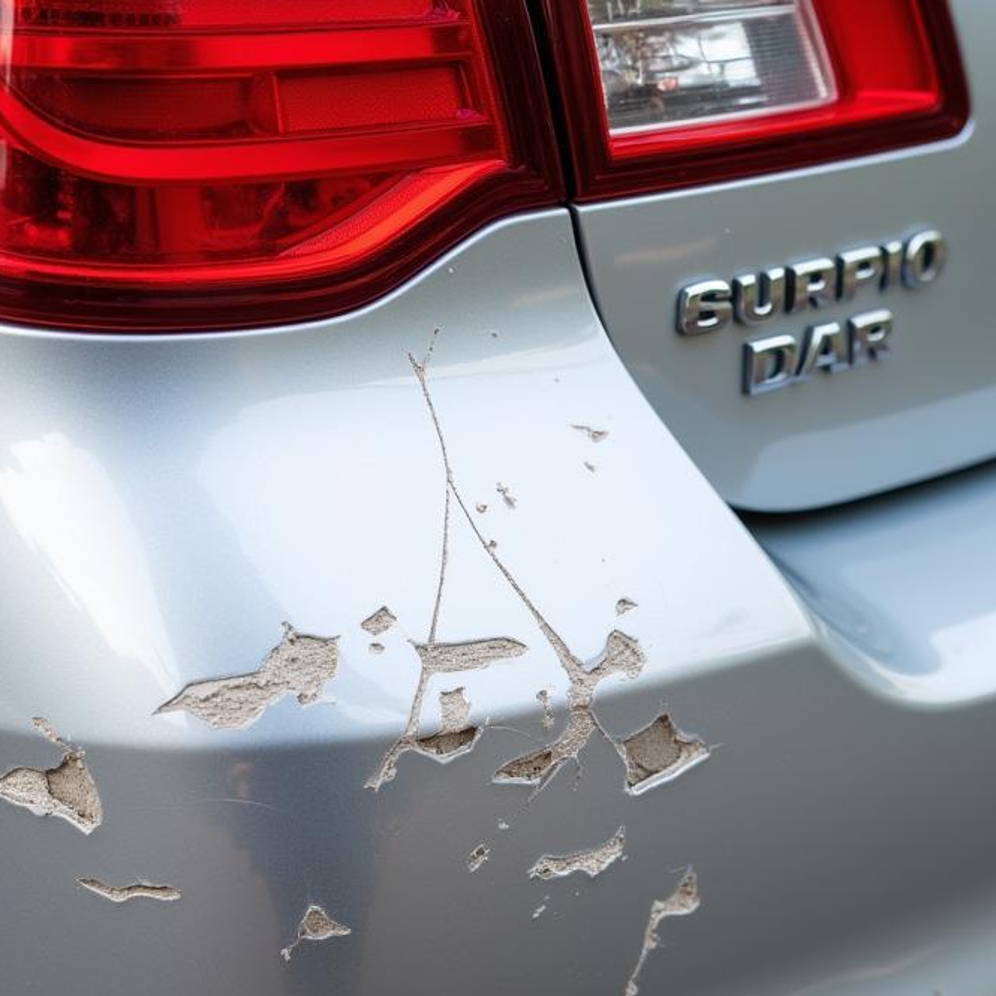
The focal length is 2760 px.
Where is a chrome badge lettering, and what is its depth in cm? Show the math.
Location: (811, 303)
Edge pixels: (682, 333), (945, 262)
Apparent span = √((945 − 682)² + (333 − 262)²) = 272 px
Physical span ≈ 11.4 cm
Depth = focal length × physical span ÷ apparent span = 2760 × 11.4 ÷ 272 = 115.7 cm
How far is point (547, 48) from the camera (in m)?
1.061
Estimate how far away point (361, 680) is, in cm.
100.3
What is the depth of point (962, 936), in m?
1.193
